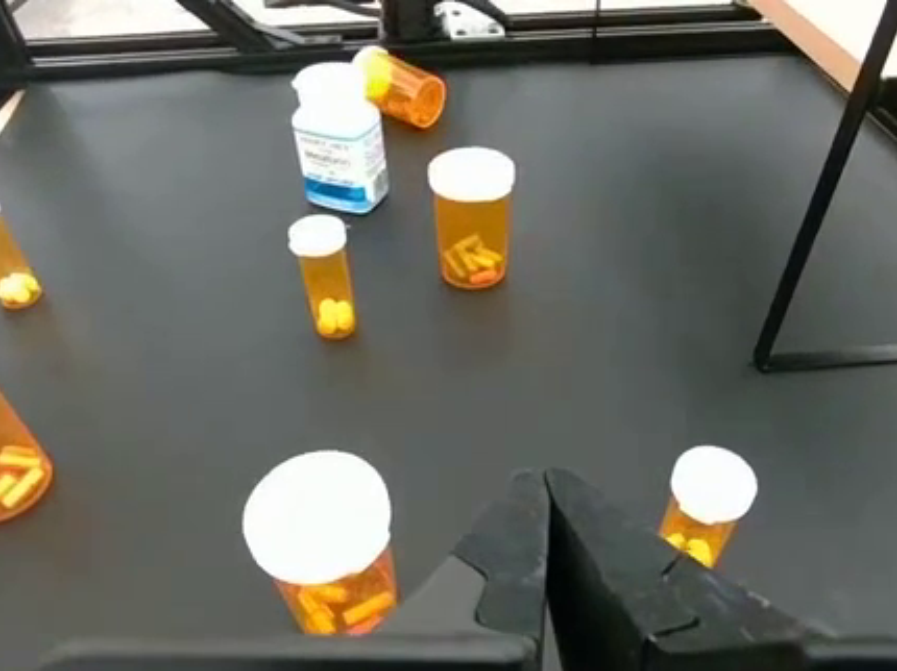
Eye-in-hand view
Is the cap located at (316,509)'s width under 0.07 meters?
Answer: yes
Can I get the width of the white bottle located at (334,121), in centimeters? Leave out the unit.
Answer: 5.3
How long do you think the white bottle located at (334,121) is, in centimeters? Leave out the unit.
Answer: 8.8
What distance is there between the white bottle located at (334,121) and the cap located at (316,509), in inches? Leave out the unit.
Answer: 10.8
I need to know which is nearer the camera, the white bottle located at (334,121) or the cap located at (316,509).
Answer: cap
